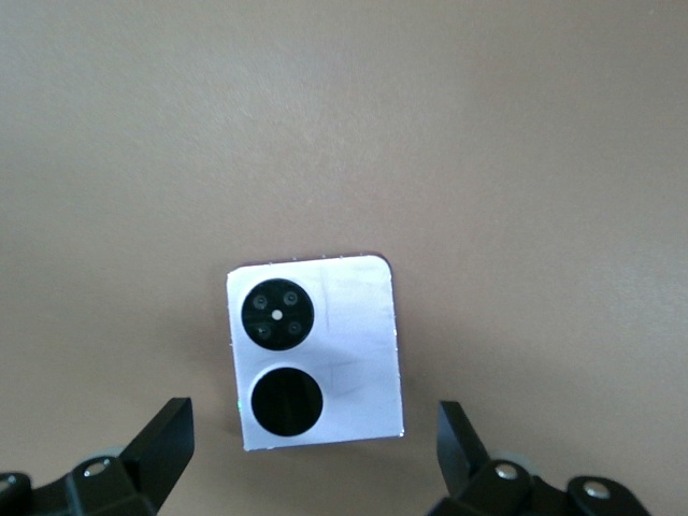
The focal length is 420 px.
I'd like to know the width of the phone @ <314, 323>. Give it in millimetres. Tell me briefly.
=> Roughly 75 mm.
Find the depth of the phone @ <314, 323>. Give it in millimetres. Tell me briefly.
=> 191 mm from the camera.
